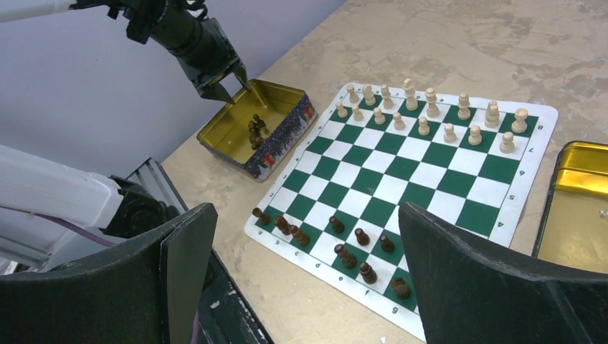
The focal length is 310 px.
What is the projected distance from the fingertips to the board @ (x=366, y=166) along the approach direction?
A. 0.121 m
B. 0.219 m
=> B.
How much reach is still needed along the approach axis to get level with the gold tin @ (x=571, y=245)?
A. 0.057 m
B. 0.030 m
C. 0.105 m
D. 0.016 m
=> A.
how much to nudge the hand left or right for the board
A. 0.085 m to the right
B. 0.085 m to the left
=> A.
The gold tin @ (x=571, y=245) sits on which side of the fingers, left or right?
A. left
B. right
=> B.
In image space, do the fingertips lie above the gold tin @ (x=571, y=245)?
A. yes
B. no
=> A.
